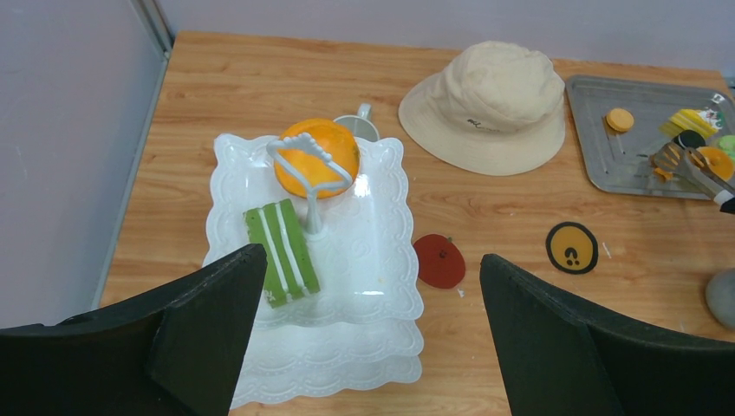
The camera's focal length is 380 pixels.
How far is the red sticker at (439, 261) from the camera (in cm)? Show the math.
True size ≈ 8.2 cm
Edge pixels: (435, 234), (444, 289)
Size in pixels = √((444 − 435)² + (289 − 234)²) = 56 px
Depth = focal length × true size / size in pixels = 380 × 8.2 / 56 = 55.6 cm
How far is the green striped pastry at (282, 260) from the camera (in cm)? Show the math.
True size ≈ 6.6 cm
Edge pixels: (265, 204), (295, 299)
Size in pixels = √((295 − 265)² + (299 − 204)²) = 100 px
Depth = focal length × true size / size in pixels = 380 × 6.6 / 100 = 25.1 cm
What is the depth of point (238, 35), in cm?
69.0
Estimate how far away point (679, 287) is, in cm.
56.8
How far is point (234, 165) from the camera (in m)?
0.28
